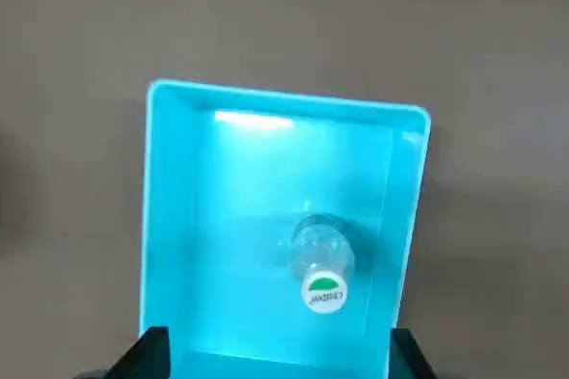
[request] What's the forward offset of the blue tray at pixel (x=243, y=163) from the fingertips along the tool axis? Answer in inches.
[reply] Close to 10.9 in.
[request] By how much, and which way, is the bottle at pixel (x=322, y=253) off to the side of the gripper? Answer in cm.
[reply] Approximately 2.2 cm to the right.
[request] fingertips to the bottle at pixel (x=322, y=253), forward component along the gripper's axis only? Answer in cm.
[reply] 12.9 cm more.
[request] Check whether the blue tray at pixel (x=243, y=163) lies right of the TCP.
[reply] Nope
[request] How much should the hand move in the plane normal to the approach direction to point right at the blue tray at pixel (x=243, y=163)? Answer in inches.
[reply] You'd move 2.4 in to the left and 2.8 in up.
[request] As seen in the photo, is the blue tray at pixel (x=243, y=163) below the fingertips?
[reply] Nope.
